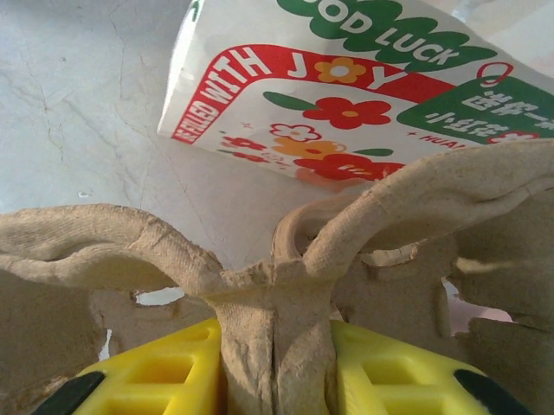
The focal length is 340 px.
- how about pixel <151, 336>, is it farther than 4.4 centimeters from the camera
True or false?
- True
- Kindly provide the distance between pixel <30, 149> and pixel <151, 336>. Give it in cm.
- Close to 29.0 centimeters.
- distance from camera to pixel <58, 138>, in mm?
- Approximately 315 millimeters.
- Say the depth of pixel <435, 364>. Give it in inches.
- Maybe 2.5 inches.
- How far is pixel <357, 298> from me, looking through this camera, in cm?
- Roughly 10.3 centimeters from the viewpoint.
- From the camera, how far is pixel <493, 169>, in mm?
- Close to 71 millimeters.
